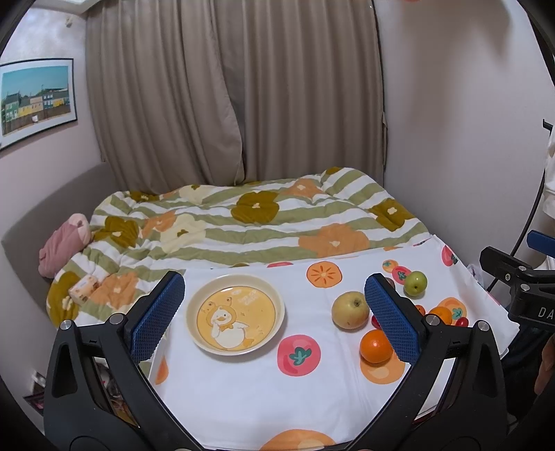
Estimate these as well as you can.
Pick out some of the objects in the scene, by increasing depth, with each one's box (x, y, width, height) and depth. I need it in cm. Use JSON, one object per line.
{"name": "orange fruit", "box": [360, 352, 45, 32], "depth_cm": 24.2}
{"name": "orange fruit", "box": [359, 329, 34, 35], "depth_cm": 25.4}
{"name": "orange fruit", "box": [155, 357, 14, 28], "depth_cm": 25.8}
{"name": "orange fruit", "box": [429, 306, 23, 19], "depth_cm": 26.9}
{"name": "green apple", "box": [332, 291, 38, 39], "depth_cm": 32.1}
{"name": "green apple", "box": [404, 271, 23, 26], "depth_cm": 35.4}
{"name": "orange fruit", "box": [382, 259, 17, 14], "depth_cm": 46.3}
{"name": "orange fruit", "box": [306, 261, 36, 27], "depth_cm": 47.2}
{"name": "striped floral blanket", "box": [47, 168, 382, 158], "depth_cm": 96.0}
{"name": "beige curtain", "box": [214, 0, 172, 184], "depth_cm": 114.5}
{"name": "beige curtain", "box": [86, 0, 158, 194], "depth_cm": 118.4}

